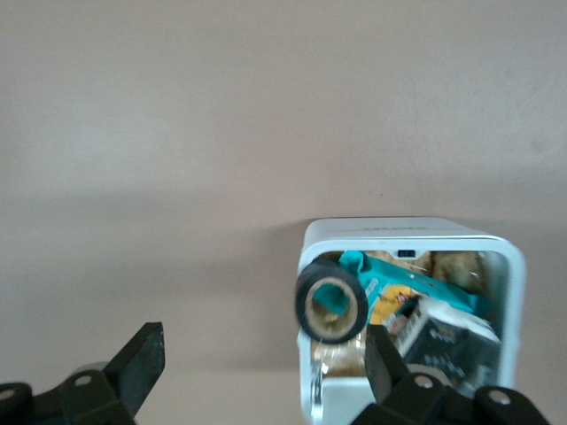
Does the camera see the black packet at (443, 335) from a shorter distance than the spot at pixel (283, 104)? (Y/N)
Y.
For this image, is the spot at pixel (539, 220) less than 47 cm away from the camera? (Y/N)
Y.
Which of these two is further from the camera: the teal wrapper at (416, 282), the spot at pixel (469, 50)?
The spot at pixel (469, 50).
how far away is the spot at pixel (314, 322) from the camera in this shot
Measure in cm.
Around 22.7 cm.
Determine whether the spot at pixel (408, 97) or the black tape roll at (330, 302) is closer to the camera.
The black tape roll at (330, 302).
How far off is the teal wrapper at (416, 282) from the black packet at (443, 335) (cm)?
Around 3.8 cm.
